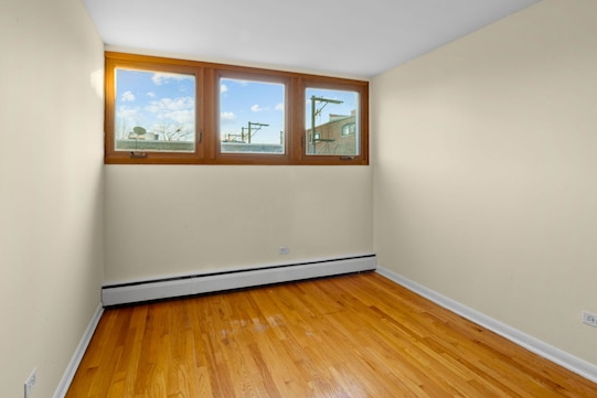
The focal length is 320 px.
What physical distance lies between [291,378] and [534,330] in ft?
6.24

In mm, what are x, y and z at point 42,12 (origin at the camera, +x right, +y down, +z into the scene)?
(-1313, -953, 1602)

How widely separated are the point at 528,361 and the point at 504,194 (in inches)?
49.5

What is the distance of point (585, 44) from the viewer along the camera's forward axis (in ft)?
7.16

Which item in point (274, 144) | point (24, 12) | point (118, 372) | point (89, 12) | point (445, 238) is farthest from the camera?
point (274, 144)

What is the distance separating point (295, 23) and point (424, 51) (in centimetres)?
151

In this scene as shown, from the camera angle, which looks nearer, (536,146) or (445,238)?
(536,146)

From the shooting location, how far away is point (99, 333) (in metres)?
2.57

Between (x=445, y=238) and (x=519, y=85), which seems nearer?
(x=519, y=85)

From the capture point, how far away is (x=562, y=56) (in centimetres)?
230

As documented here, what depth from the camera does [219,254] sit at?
11.6 ft

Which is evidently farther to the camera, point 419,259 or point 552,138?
point 419,259

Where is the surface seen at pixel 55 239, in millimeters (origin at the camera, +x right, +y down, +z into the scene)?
(-1409, 237, 1783)

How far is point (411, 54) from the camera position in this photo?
3484mm

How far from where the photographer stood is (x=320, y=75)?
3.97 meters

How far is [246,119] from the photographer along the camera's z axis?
3.68 metres

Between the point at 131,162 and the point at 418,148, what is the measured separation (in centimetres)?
307

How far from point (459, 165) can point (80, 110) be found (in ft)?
10.6

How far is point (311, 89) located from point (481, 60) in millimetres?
1846

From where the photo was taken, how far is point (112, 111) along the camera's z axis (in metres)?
3.11

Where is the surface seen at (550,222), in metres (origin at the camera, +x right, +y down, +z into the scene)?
(1.83, 0.17, 2.38)

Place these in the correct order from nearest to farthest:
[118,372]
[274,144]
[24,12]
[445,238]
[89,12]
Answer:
[24,12] → [118,372] → [89,12] → [445,238] → [274,144]

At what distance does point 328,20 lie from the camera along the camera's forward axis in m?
2.65
